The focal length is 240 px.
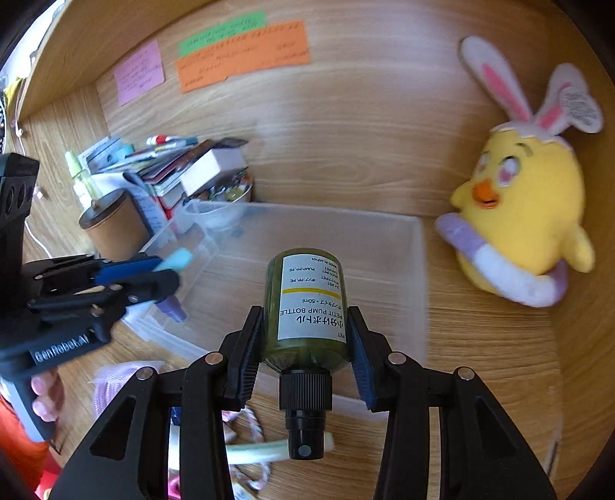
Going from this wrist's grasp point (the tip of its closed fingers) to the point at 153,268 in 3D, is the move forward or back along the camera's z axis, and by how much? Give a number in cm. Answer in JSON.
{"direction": "forward", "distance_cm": 2.8}

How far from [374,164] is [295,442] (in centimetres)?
30.5

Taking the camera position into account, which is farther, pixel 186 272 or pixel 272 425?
pixel 186 272

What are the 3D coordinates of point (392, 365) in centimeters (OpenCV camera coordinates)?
(3.1, 3.8, 7.2)

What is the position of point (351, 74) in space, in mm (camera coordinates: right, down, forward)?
(57, -211, 213)

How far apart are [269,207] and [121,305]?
16.6cm

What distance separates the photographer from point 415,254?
0.170m

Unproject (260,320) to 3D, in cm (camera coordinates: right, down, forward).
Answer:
(-1.8, 2.8, 10.0)

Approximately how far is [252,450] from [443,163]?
35.8cm

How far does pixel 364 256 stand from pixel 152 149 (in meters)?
0.358

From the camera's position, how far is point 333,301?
100mm

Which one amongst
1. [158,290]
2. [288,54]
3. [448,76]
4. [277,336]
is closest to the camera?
[277,336]

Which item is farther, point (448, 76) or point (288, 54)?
point (288, 54)

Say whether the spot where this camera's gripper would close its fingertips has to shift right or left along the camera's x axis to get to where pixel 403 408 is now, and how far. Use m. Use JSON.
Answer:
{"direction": "right", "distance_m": 0.027}

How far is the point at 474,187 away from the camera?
186 millimetres

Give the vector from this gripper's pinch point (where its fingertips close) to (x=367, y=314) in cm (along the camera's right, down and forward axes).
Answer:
(6.0, 1.9, 8.5)

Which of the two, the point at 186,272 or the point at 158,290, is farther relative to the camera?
the point at 186,272

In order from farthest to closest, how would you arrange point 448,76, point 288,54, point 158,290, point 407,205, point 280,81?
1. point 407,205
2. point 280,81
3. point 288,54
4. point 448,76
5. point 158,290

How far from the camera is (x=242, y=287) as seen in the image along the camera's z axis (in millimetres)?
259

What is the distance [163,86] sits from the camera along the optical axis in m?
0.268

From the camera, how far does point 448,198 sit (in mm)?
280

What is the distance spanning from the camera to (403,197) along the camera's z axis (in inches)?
11.98

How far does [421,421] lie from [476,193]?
8.50 inches

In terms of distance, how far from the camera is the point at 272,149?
1.033ft

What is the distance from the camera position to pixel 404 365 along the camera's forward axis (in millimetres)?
71

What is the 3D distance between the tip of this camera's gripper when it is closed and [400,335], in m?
0.111

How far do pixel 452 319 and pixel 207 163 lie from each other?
1.103 feet
